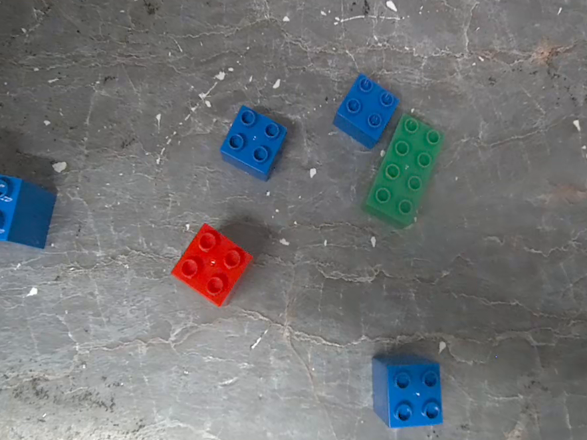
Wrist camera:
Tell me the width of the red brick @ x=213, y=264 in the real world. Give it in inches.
Probably around 1.3 inches.

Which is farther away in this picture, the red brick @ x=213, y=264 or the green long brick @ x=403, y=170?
the green long brick

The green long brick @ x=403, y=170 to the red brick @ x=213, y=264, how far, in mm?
That's roughly 129 millimeters.

